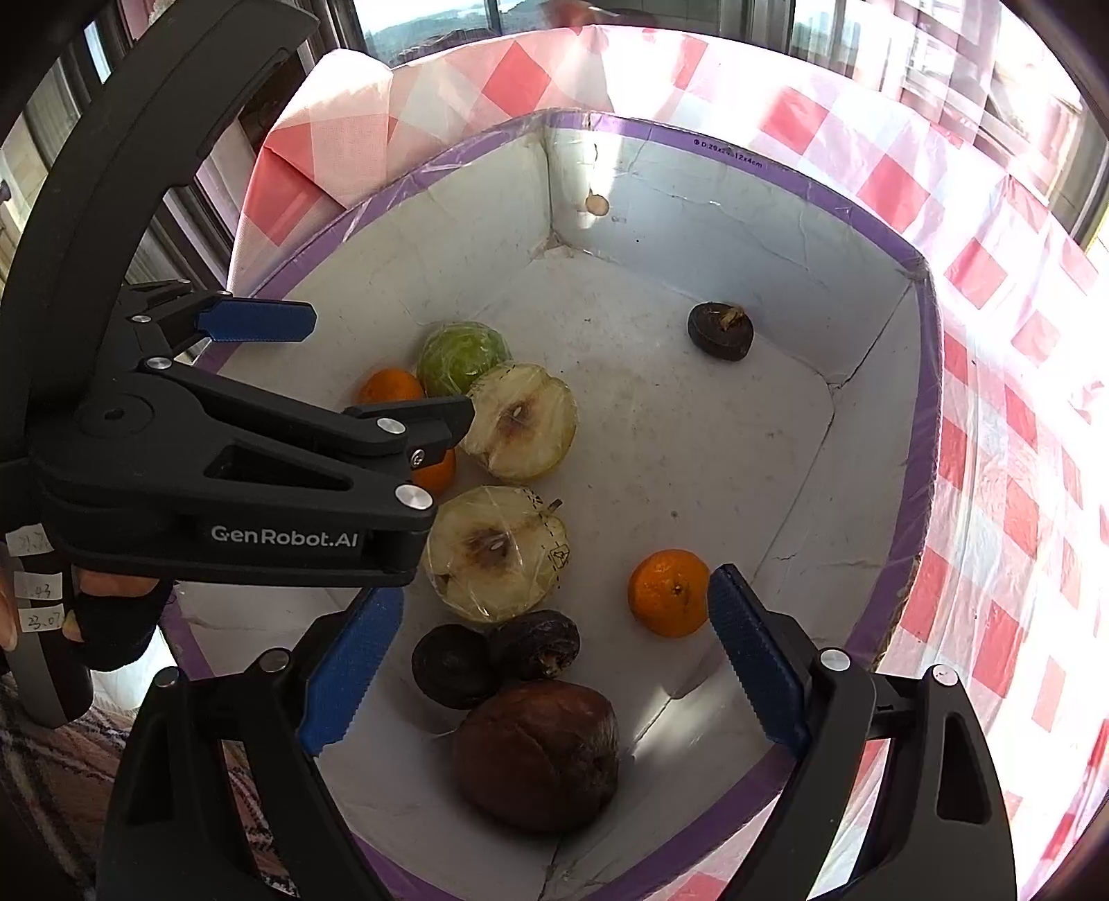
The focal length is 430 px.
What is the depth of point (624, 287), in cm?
28.1
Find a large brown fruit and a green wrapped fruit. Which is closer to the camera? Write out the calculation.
Large brown fruit: at (538, 753), depth ≈ 11.9 cm
Green wrapped fruit: at (463, 361), depth ≈ 22.8 cm
Comparison: 11.9 < 22.8
Closer to the camera: large brown fruit
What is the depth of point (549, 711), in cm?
13.2
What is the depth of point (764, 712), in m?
0.070
